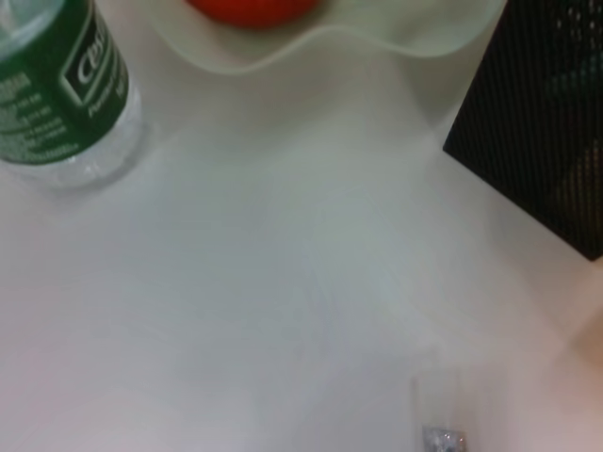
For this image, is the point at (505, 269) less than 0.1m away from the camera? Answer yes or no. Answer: No
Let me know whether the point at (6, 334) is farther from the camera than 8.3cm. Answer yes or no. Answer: Yes
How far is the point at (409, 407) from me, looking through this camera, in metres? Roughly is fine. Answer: Approximately 0.20m
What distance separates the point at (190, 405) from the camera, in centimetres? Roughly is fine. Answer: Approximately 20cm
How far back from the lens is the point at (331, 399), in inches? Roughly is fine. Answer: Approximately 8in
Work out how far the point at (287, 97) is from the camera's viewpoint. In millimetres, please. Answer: Approximately 238mm
